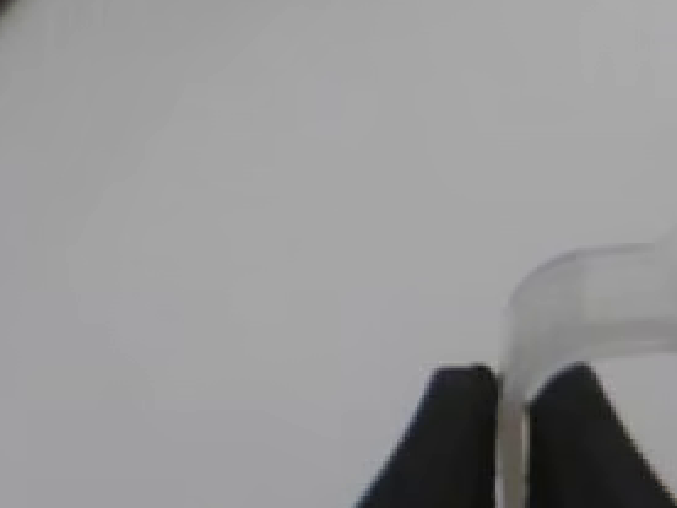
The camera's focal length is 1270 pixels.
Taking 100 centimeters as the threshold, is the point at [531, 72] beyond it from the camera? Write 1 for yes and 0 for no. 0
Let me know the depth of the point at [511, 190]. 62.3 centimeters
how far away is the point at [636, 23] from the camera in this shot 62.5 centimeters
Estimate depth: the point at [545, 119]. 63.0 centimeters
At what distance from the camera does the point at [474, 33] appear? 68.1 centimeters
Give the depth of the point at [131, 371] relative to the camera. 71.3 centimeters
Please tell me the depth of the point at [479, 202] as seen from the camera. 63.1 centimeters
